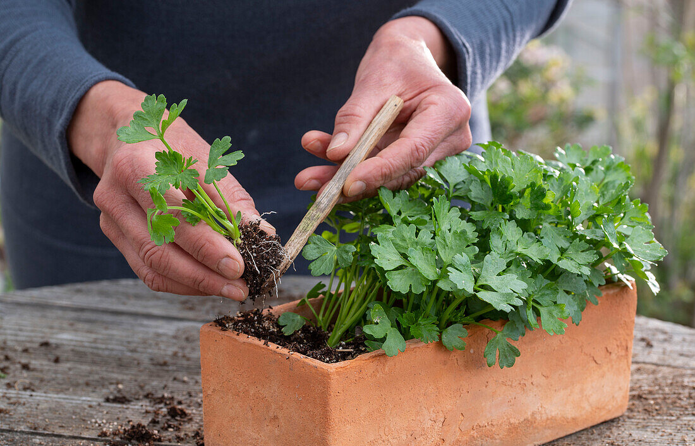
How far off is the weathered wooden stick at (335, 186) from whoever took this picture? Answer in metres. 0.572 m
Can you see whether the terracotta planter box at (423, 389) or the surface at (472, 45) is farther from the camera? the surface at (472, 45)
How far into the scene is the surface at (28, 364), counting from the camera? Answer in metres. 0.696 m
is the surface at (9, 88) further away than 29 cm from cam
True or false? true
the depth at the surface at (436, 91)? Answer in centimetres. 63.4 cm
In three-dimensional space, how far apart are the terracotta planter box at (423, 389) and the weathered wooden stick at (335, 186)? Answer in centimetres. 14.2 cm
